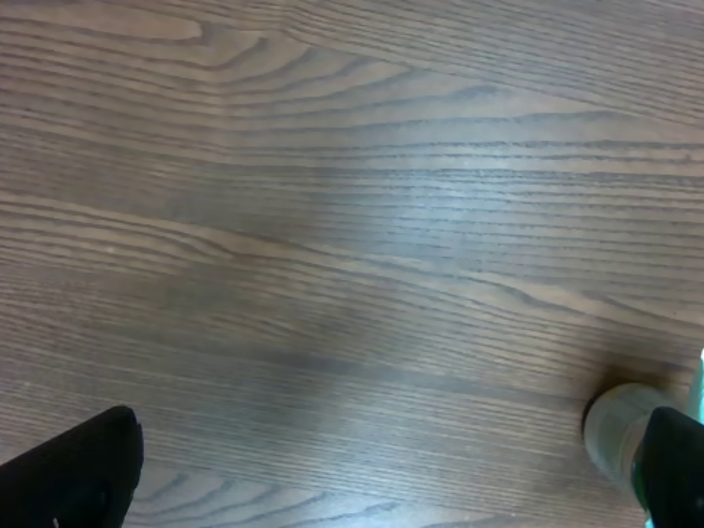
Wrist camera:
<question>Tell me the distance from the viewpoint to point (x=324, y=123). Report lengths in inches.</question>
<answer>11.8 in</answer>
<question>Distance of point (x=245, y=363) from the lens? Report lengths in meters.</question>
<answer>0.313 m</answer>
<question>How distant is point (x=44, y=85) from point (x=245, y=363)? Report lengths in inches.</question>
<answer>8.2 in</answer>
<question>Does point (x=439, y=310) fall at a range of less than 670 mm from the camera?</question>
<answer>Yes</answer>
